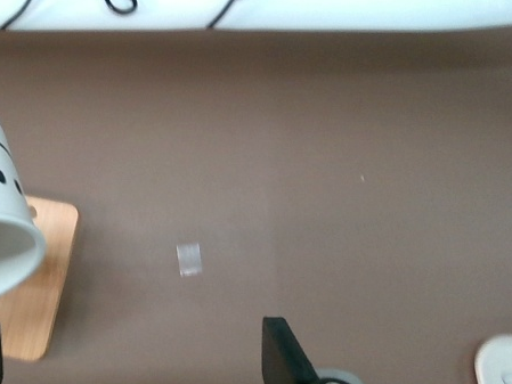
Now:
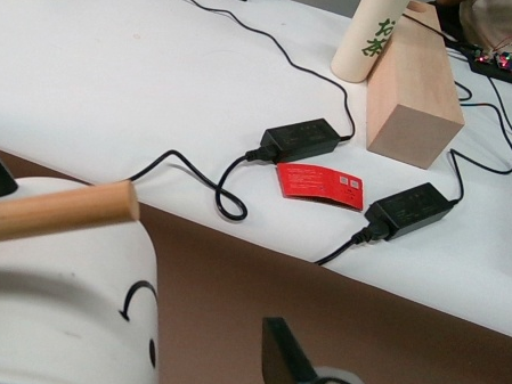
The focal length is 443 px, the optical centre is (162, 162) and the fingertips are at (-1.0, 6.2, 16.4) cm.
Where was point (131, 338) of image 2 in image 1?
out of view
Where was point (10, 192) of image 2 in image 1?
out of view
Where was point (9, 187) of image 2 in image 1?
out of view
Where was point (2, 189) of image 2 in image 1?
out of view
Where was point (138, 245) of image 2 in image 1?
out of view
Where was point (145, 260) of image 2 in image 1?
out of view
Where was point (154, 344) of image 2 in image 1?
[2, 171]
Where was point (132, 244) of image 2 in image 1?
out of view
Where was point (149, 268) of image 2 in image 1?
out of view
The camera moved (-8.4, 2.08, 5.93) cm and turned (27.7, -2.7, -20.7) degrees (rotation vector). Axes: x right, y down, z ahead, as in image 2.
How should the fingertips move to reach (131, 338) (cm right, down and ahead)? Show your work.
Match in image 1: out of view, so can't triangulate
Estimated depth ≈ 13.1 cm
Right of the camera = (x - centre x) × depth / focal length = (131 - 162) × 13.1 / 443 = -0.9 cm
Down from the camera = (y - centre y) × depth / focal length = (338 - 162) × 13.1 / 443 = 5.2 cm
Offset = (right, down, depth) - fingertips = (-0.9, 5.2, 13.1) - (-1.0, 6.2, 16.4) = (0.1, -1.0, -3.3) cm
Would the fingertips close on that exact spot? maybe
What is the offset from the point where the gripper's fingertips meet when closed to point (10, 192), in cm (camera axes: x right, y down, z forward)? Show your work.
Match in image 1: out of view, so can't triangulate
Estimated depth ≈ 15.1 cm
Right of the camera = (x - centre x) × depth / focal length = (10 - 162) × 15.1 / 443 = -5.2 cm
Down from the camera = (y - centre y) × depth / focal length = (192 - 162) × 15.1 / 443 = 1.0 cm
Offset = (right, down, depth) - fingertips = (-5.2, 1.0, 15.1) - (-1.0, 6.2, 16.4) = (-4.2, -5.2, -1.3) cm
Would the fingertips close on that exact spot? no
